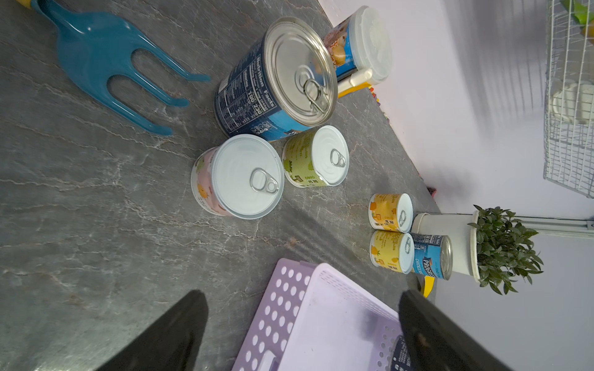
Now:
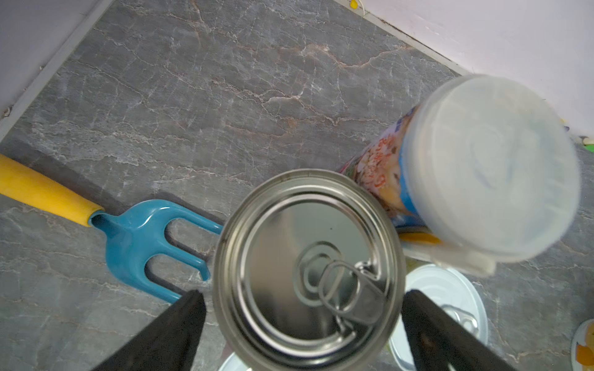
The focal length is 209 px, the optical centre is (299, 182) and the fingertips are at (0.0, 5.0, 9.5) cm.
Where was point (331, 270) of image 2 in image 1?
[309, 83]
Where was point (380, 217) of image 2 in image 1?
[330, 64]
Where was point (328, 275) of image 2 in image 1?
[308, 84]
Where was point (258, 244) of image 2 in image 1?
[279, 51]
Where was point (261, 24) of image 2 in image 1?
out of view
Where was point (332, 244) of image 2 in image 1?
[310, 70]
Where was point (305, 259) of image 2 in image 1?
[299, 72]
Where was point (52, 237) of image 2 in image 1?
out of view
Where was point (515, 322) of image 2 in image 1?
[351, 189]
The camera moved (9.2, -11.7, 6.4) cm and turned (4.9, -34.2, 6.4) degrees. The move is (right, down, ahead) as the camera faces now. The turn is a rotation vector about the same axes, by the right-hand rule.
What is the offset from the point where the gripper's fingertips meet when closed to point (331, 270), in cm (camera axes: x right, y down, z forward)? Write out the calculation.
Match in image 1: (309, 83)
Lens distortion: small, but non-square pixels can throw off triangulation
Estimated depth ≈ 9.7 cm
Right of the camera ≈ 1.5 cm
Down from the camera ≈ 3.8 cm
From the fingertips = (right, down, depth) - fingertips = (1.5, 3.8, 9.7) - (0.0, 5.0, 9.5) = (1.5, -1.2, 0.2) cm
Between the fingers? maybe
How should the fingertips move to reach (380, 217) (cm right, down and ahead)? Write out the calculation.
Match in image 1: (330, 64)
Lens distortion: small, but non-square pixels can throw off triangulation
Estimated depth ≈ 9.9 cm
Right of the camera = (x - centre x) × depth / focal length = (380 - 299) × 9.9 / 209 = 3.8 cm
Down from the camera = (y - centre y) × depth / focal length = (217 - 182) × 9.9 / 209 = 1.7 cm
From the fingertips = (right, down, depth) - fingertips = (3.8, 1.7, 9.9) - (0.0, 5.0, 9.5) = (3.8, -3.3, 0.4) cm
Between the fingers? no
